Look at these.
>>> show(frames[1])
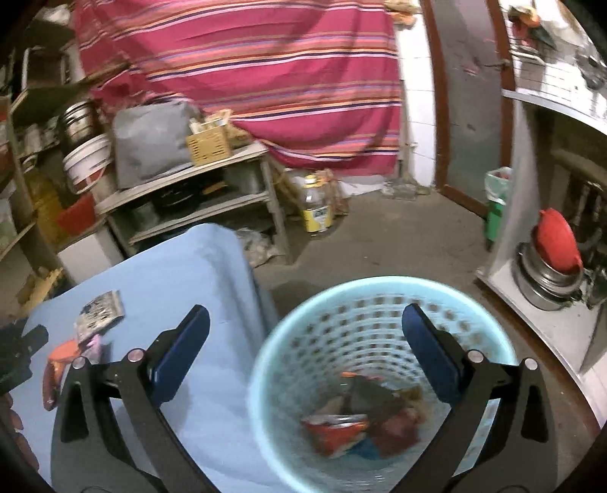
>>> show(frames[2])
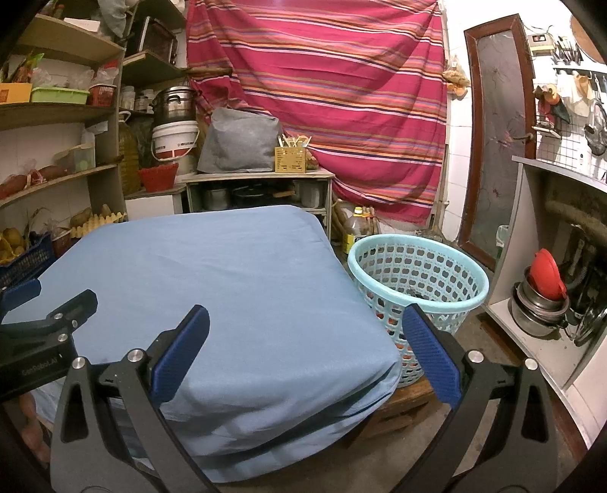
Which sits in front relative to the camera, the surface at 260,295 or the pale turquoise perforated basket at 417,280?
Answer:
surface at 260,295
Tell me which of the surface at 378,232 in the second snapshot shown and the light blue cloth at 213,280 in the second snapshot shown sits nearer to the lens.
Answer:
light blue cloth at 213,280 in the second snapshot shown
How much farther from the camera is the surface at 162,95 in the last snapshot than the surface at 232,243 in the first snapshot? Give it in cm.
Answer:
52.1
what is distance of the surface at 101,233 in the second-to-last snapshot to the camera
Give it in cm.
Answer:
71.5
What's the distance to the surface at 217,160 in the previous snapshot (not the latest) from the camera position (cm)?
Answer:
82.1
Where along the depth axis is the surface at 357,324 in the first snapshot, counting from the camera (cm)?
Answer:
28.3
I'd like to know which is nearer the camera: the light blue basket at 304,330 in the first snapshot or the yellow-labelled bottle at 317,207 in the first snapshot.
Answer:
light blue basket
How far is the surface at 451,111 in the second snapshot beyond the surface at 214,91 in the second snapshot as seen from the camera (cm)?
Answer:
19.7
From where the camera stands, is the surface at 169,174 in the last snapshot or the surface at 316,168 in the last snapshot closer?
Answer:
surface at 169,174 in the last snapshot
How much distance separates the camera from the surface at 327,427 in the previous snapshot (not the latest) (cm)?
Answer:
21.8
